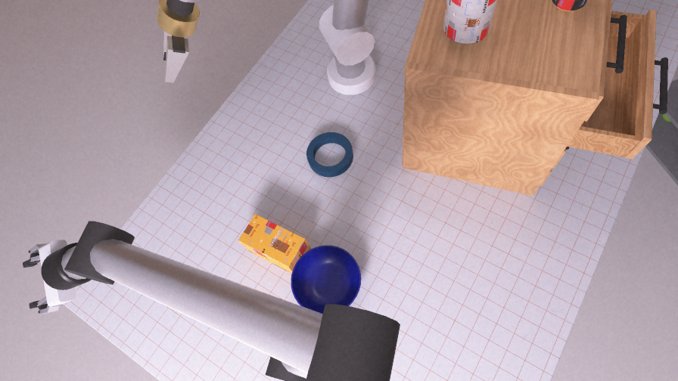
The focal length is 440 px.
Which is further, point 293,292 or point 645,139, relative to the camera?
point 293,292

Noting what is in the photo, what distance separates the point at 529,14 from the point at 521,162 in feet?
0.870

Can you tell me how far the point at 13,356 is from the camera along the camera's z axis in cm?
184.0

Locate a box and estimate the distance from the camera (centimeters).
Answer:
[273, 243], 88.5 centimeters

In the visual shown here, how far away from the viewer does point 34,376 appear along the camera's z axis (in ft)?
5.890

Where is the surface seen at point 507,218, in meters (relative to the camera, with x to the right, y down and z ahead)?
(0.355, 0.058, 0.926)

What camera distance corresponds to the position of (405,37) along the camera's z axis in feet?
3.833

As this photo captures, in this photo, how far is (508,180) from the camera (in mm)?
913

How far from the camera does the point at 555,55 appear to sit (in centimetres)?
67.8

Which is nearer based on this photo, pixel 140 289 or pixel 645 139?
pixel 140 289

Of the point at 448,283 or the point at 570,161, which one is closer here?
the point at 448,283

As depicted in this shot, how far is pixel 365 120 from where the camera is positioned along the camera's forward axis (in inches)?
42.17

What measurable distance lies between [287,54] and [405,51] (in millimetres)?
316

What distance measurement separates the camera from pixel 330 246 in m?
0.897

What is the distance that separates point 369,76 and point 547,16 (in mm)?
454

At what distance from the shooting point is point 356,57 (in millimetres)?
1003

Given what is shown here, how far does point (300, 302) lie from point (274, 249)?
0.379 ft

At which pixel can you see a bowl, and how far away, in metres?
[325, 278], 0.912 metres

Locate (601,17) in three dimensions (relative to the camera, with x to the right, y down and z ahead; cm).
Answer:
(41.8, -27.6, 69.9)
